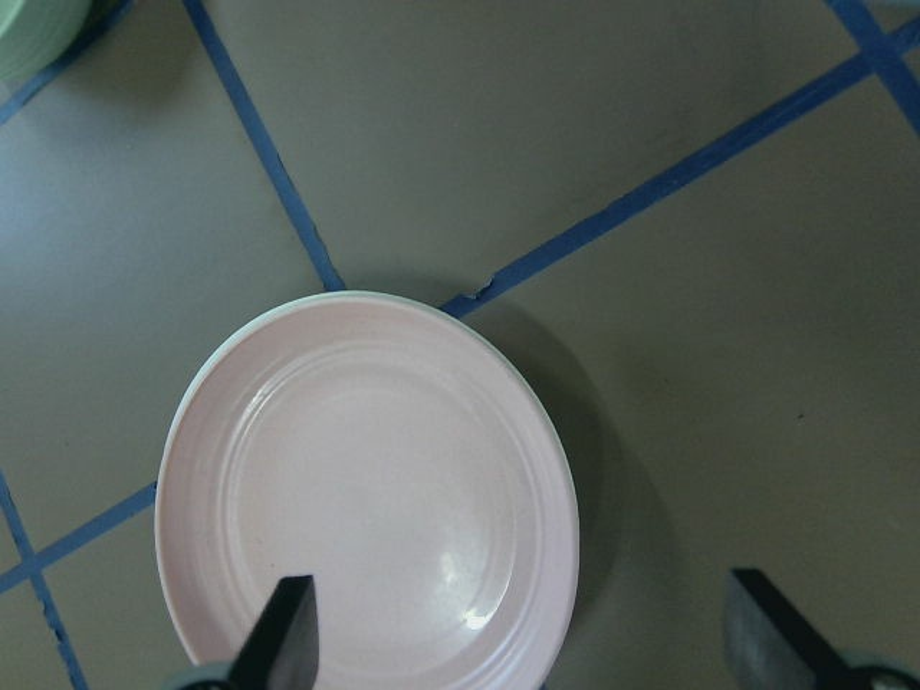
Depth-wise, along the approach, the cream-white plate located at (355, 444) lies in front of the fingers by 15.3 cm.
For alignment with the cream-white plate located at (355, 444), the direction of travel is left.
